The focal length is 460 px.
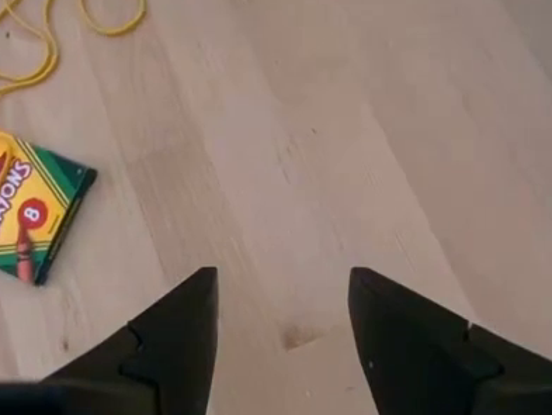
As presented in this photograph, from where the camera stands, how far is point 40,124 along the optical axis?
0.268 meters

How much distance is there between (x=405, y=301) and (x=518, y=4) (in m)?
0.250

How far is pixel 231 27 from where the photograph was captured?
0.273 meters

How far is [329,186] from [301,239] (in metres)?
0.033

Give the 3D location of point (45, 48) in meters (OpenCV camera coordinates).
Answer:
(-0.145, -0.100, 0.278)

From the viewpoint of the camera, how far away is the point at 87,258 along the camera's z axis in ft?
0.818

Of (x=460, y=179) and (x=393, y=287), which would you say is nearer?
(x=393, y=287)

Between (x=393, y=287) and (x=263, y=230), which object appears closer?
(x=393, y=287)

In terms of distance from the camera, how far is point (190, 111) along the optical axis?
264 mm

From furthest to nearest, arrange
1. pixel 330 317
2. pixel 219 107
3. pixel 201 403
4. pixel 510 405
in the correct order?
1. pixel 219 107
2. pixel 330 317
3. pixel 201 403
4. pixel 510 405

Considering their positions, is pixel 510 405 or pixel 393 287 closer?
pixel 510 405

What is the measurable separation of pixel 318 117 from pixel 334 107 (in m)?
0.011

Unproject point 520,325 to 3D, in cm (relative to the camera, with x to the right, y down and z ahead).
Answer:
(12.0, 5.8, 23.1)

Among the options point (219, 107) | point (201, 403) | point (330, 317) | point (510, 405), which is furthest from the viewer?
point (219, 107)

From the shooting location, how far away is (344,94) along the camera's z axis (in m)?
0.261

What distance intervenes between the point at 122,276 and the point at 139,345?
0.193 meters

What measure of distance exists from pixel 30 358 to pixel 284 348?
0.456 ft

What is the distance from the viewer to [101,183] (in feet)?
0.846

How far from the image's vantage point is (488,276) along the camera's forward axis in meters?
0.237

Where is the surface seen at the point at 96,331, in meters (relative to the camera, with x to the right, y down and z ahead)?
(-0.098, 0.067, 0.241)

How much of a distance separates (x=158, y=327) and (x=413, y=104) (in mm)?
222

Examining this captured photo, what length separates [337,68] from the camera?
0.264 metres

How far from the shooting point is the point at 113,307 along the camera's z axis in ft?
0.798
